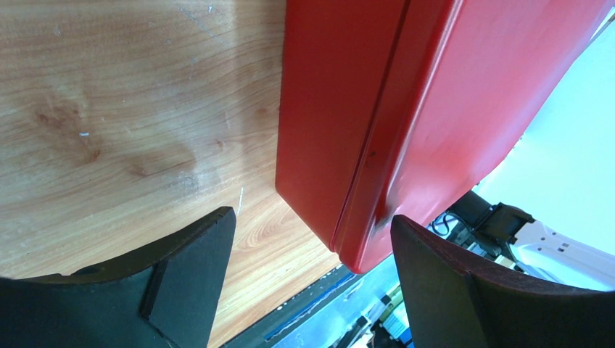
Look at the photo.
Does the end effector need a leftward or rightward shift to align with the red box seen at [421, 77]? Right
